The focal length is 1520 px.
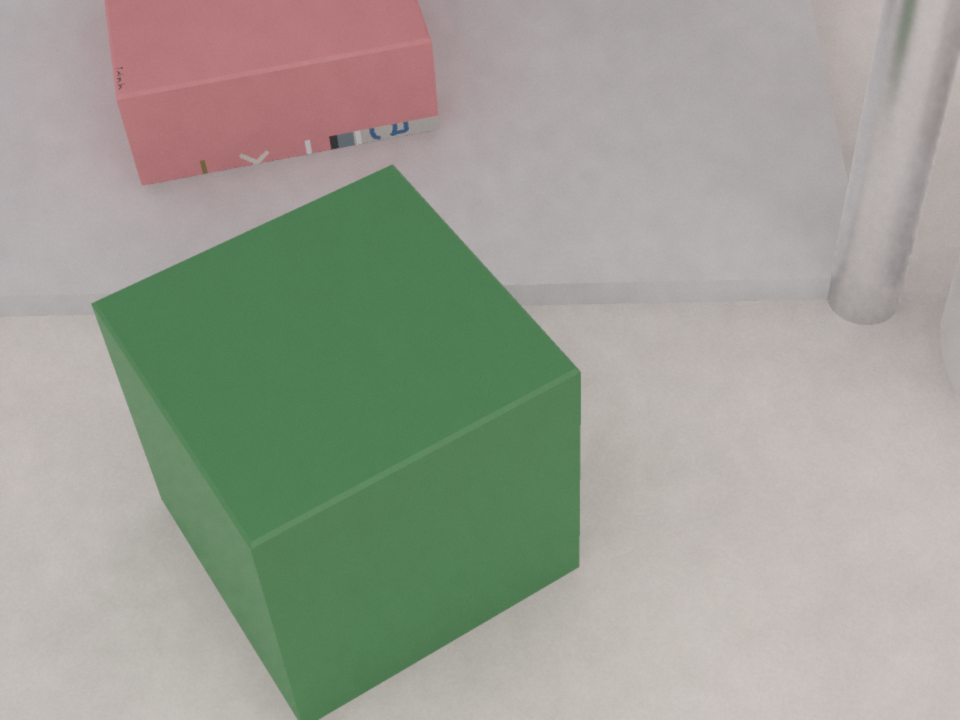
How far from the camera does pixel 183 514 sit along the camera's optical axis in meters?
0.296

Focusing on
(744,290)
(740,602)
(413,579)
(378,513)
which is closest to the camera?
(378,513)

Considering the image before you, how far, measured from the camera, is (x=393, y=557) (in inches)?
10.32

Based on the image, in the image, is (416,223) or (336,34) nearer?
(416,223)

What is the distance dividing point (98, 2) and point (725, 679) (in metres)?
0.257

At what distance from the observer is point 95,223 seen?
0.364m

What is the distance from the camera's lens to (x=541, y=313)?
349mm

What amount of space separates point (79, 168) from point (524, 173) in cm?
11.0

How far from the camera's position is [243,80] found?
1.161ft

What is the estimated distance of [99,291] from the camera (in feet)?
1.147

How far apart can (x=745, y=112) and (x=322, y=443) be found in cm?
17.6

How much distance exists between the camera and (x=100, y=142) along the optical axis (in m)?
0.383

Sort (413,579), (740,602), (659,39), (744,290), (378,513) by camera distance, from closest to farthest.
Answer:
(378,513) < (413,579) < (740,602) < (744,290) < (659,39)

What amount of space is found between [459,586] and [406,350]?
4.9 cm

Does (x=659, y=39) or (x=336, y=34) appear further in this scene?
(x=659, y=39)

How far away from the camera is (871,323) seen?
342mm

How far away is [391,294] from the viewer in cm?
26.9

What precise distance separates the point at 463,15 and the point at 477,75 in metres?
0.025

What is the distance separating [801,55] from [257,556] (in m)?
0.222

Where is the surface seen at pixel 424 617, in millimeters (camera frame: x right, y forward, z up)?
(-10, 282, -48)

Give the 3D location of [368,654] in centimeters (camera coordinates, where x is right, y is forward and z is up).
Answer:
(-2.0, 27.9, -5.4)

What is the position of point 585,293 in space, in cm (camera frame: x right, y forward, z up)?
(2.4, 34.7, 1.5)
